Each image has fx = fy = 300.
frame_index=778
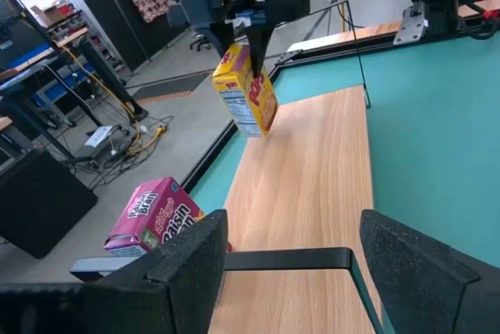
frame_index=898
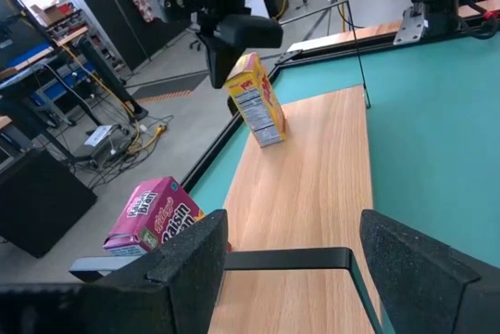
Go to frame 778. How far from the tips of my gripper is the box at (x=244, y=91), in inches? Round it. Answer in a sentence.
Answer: The box at (x=244, y=91) lies roughly 13 inches from the fingertips.
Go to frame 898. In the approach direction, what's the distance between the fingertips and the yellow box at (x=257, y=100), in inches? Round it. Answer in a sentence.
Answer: Only counting the approach direction, the yellow box at (x=257, y=100) is forward of the fingertip plane by 14 inches.
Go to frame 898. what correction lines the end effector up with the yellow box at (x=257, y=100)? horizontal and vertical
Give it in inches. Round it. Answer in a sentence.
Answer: The sideways and vertical offset from the gripper's axis to the yellow box at (x=257, y=100) is 1 inch to the left and 0 inches up.
